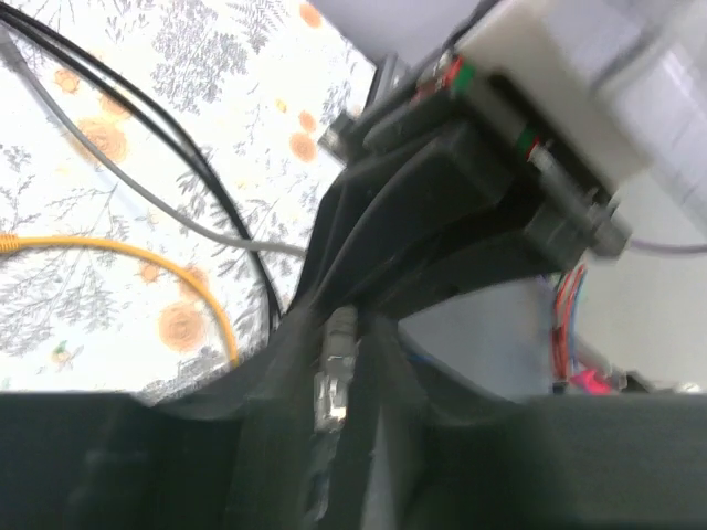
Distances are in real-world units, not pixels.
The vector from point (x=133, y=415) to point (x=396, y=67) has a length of 748 mm.
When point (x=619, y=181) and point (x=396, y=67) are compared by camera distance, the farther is point (x=396, y=67).
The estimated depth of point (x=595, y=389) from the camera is 793 mm.
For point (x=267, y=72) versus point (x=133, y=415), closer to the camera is point (x=133, y=415).
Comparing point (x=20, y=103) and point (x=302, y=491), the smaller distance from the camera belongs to point (x=302, y=491).
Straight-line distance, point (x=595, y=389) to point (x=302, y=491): 873 mm.
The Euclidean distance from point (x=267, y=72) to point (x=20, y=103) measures 263 mm.
